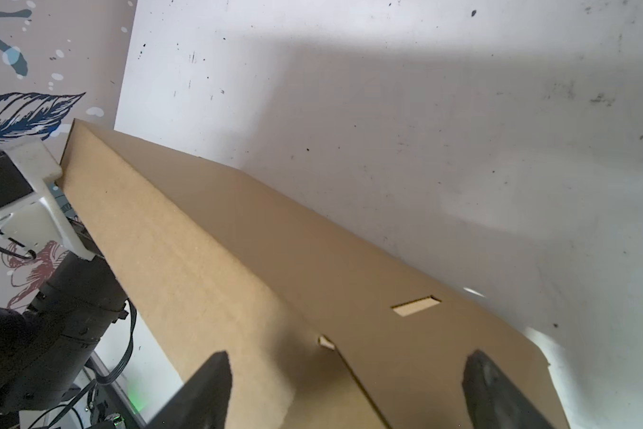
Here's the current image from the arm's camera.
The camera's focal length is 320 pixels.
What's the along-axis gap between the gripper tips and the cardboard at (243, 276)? ~2.9cm
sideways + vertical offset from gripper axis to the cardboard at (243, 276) 3.7cm to the left, 0.8cm up
